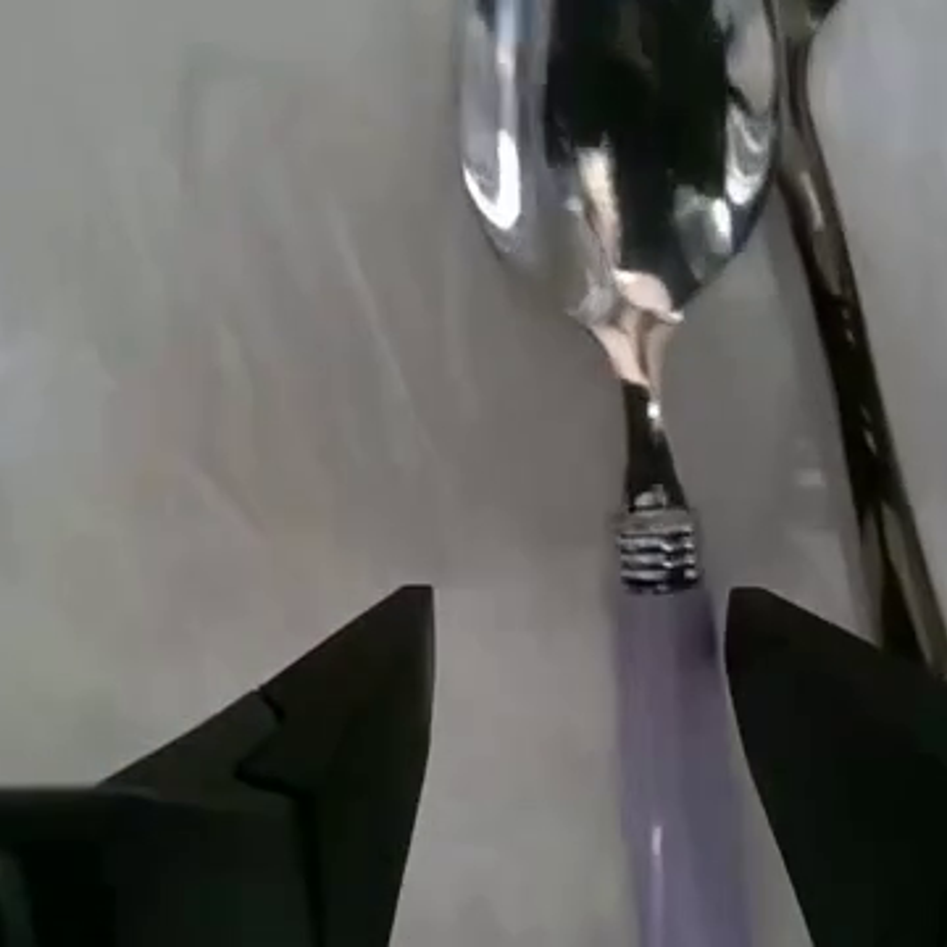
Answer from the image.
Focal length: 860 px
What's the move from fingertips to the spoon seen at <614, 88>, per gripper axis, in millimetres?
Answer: 2 mm to the right, 63 mm up, 9 mm forward
